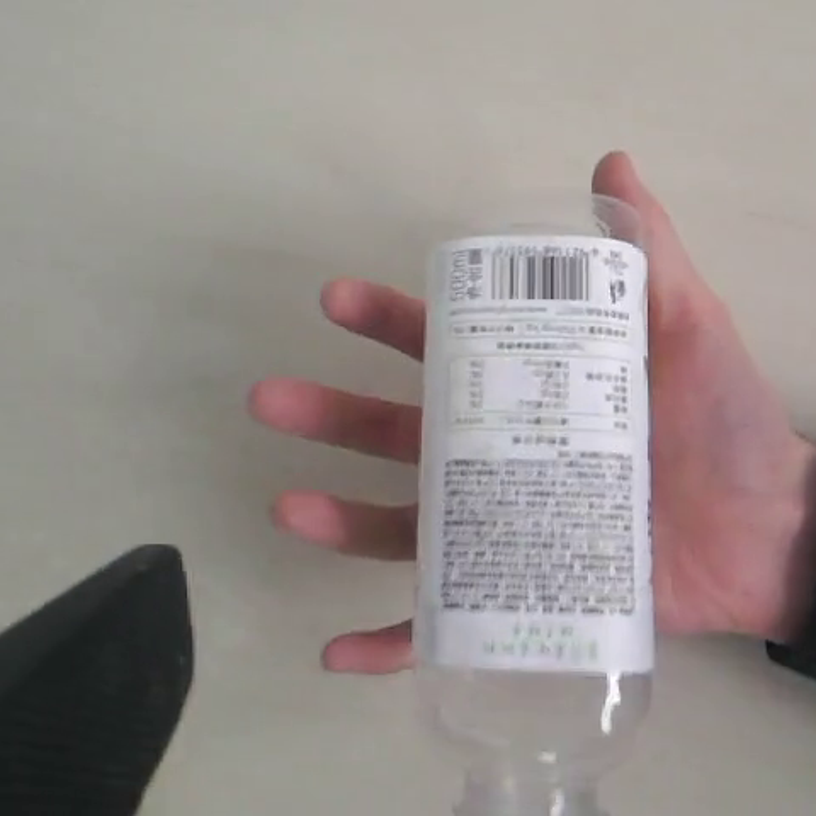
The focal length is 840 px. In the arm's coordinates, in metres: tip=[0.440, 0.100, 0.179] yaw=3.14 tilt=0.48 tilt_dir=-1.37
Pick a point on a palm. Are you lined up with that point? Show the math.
Palm: at (723, 495)
Where the gripper would land: (521, 566)
Error right in the picture ≈ 0.048 m
Error up in the picture ≈ 0.012 m
Picture right, in the arm's axes = (cos(yaw), sin(yaw)) = (cos(3.14), sin(3.14)) = (-1.000, 0.002)
Picture up, in the arm's axes = (-sin(yaw), cos(yaw)) = (-0.002, -1.000)
Move = error right × picture right + error up × picture up = 0.048 × (-1.000, 0.002) + 0.012 × (-0.002, -1.000) = (-0.048, -0.012) m
Goal = tip + move = (0.440, 0.100) + (-0.048, -0.012) = (0.392, 0.088) m
Distance to move = √((-0.048)² + (-0.012)²) = 0.049 m
Lined up (within 0.02 m)? 0.049 ≥ 0.02, so no
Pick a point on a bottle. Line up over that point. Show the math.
Bottle: at (541, 478)
Where the gripper would land: (521, 566)
Error right in the picture ≈ 0.003 m
Error up in the picture ≈ 0.017 m
Picture right, in the arm's axes = (cos(yaw), sin(yaw)) = (cos(3.14), sin(3.14)) = (-1.000, 0.002)
Picture up, in the arm's axes = (-sin(yaw), cos(yaw)) = (-0.002, -1.000)
Move = error right × picture right + error up × picture up = 0.003 × (-1.000, 0.002) + 0.017 × (-0.002, -1.000) = (-0.003, -0.017) m
Goal = tip + move = (0.440, 0.100) + (-0.003, -0.017) = (0.437, 0.083) m
Distance to move = √((-0.003)² + (-0.017)²) = 0.017 m
Lined up already (within 0.02 m)? 0.017 < 0.02, so yes
